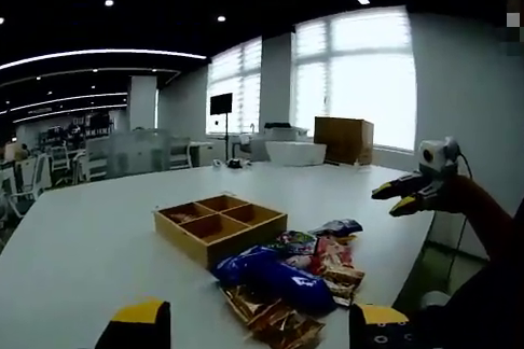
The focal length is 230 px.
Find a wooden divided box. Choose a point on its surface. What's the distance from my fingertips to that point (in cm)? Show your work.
Where the fingertips would meet: pixel (251, 287), depth ≈ 12.4 cm
Wooden divided box: pixel (214, 228), depth ≈ 45.1 cm
Forward = object depth - fingertip depth = 45.1 - 12.4 = 32.7 cm
Right of the fingertips ≈ -8.3 cm
Down from the fingertips ≈ 0.8 cm
Distance = sqrt(forward^2 + right^2 + down^2) = sqrt(32.7^2 + (-8.3)^2 + 0.8^2) = 33.7 cm
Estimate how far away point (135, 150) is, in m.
1.279
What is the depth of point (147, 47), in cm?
314.0
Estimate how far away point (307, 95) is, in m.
2.771
